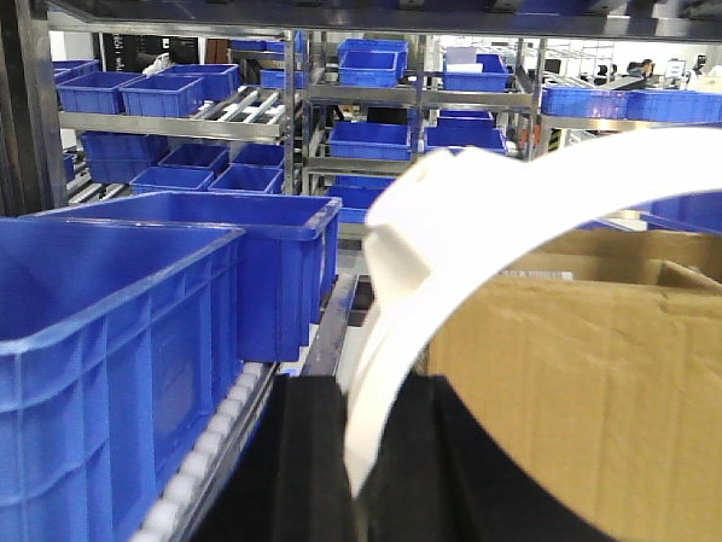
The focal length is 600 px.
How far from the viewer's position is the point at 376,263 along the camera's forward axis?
0.118 meters

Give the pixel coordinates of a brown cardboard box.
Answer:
(576, 385)

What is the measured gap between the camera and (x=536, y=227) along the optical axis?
9.8 centimetres

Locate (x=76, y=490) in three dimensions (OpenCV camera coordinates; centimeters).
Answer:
(-15.7, 12.2, 33.3)

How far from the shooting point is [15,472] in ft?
0.955

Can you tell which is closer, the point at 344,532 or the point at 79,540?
the point at 344,532

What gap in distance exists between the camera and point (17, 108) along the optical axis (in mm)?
815

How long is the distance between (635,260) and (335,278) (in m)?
0.535

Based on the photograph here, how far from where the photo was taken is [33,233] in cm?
66.8

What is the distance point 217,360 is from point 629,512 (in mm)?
394

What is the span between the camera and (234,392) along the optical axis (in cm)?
66.5

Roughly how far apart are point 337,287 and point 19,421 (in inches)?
29.38

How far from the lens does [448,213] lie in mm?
105

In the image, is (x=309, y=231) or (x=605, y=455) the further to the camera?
(x=309, y=231)

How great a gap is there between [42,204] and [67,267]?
22.6 cm

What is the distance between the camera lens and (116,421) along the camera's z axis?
0.374 m

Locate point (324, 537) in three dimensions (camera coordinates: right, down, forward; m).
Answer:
(-0.005, 0.033, 0.074)
